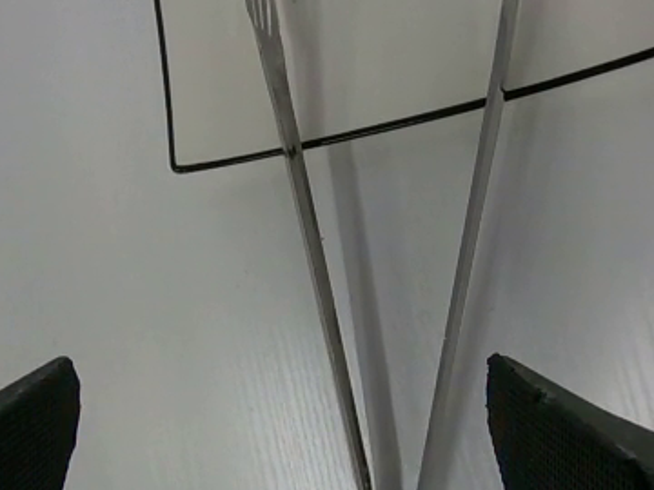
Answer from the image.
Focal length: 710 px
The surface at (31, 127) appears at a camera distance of 36.4 centimetres.
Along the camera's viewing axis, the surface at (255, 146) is 31.9 centimetres out.
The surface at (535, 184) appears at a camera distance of 28.6 centimetres.
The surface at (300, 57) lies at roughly 31.2 centimetres from the camera.
